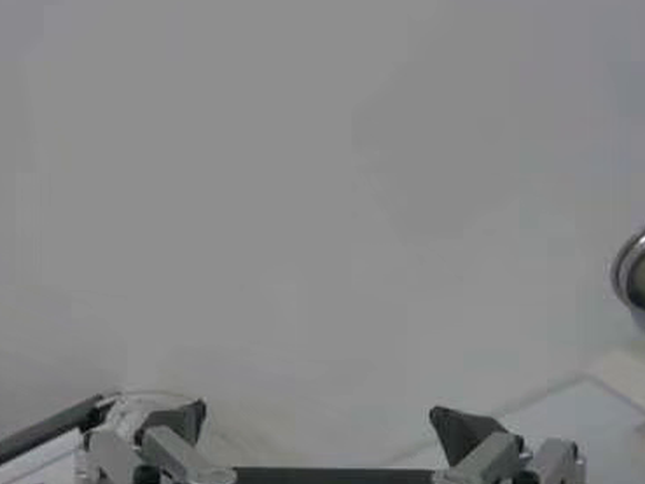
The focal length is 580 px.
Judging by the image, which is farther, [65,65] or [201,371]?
[201,371]

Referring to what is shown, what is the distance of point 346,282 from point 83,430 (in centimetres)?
35.3

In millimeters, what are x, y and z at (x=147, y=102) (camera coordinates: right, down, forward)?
(-197, -156, 645)

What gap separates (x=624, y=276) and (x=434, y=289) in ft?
0.926

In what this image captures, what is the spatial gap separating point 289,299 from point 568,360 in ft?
1.120

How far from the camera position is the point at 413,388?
69.6 centimetres

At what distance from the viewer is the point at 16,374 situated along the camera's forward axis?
70.2 centimetres

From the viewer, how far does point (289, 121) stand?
647 mm

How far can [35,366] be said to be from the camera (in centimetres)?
69.9

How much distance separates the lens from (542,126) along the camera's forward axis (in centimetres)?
64.3

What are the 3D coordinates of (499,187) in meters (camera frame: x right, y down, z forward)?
(0.197, -0.060, 0.656)

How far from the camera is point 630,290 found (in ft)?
1.319

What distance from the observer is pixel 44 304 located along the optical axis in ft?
2.247

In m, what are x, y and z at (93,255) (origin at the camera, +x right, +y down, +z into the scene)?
(-0.274, 0.017, 0.675)

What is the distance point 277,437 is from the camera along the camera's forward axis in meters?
0.711

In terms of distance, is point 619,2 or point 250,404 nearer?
point 619,2

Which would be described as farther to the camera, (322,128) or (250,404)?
(250,404)

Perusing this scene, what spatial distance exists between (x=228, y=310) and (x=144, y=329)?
107 mm

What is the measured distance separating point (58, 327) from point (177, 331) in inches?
5.87

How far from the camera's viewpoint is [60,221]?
2.192 feet

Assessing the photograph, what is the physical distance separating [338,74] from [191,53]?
0.533 feet
